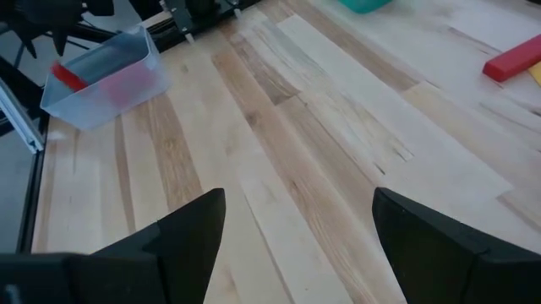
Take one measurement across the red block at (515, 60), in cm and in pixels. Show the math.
Real size ≈ 2.7 cm
Opposite edges: (510, 50), (521, 71)
Size in the image = √((521 − 510)² + (71 − 50)²) = 24 px
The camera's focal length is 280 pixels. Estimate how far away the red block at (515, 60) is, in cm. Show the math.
Depth = focal length × real size / size in the image = 280 × 2.7 / 24 = 31.5 cm
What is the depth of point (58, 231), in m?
0.35
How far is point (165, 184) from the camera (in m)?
0.35
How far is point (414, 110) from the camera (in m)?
0.31
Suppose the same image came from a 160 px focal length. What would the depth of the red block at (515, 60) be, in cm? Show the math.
Depth = focal length × real size / size in the image = 160 × 2.7 / 24 = 18.0 cm
